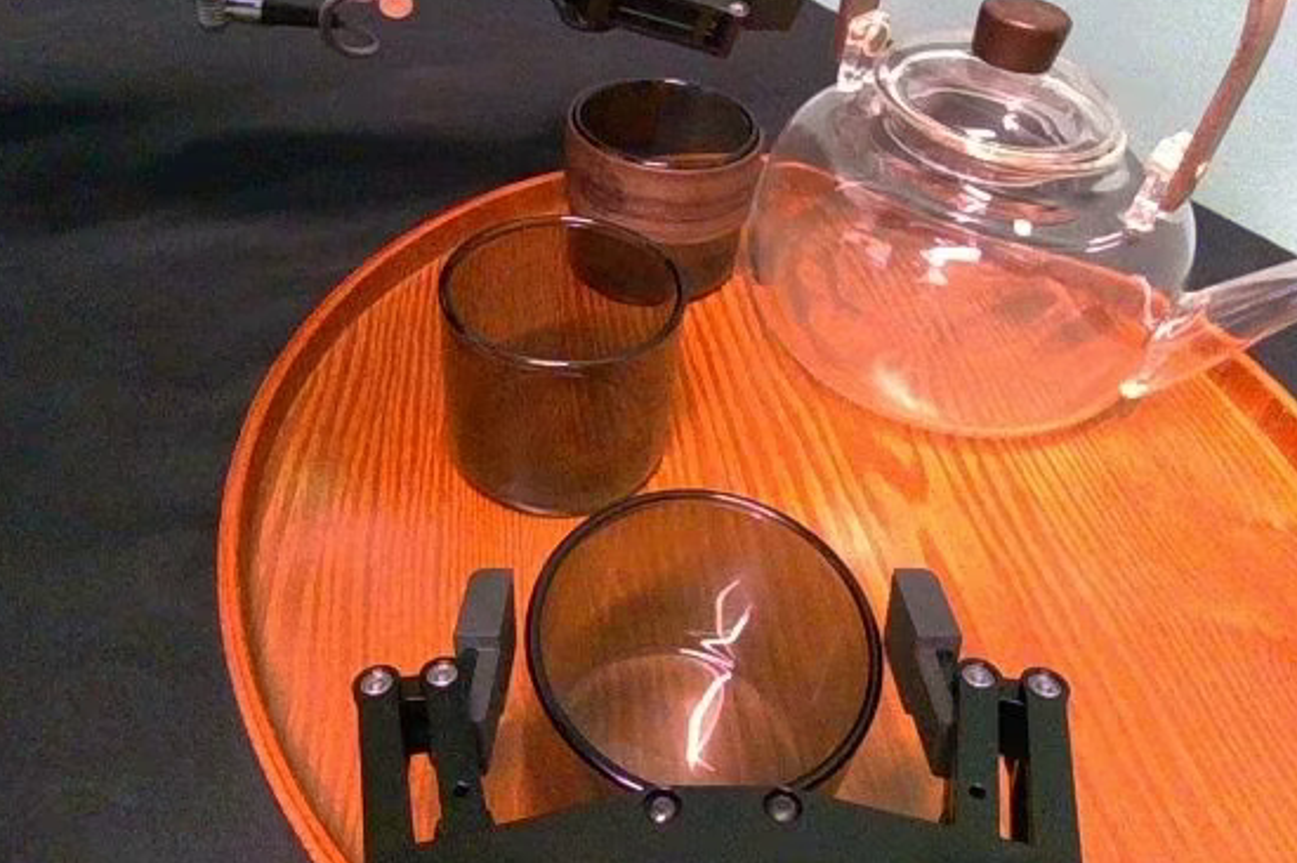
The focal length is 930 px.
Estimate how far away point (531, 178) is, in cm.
41.5
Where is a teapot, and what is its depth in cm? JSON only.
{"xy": [965, 255], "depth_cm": 27.2}
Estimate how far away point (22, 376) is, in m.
0.293
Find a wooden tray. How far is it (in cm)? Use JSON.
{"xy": [1187, 552], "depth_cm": 27.4}
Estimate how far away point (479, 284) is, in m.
0.281
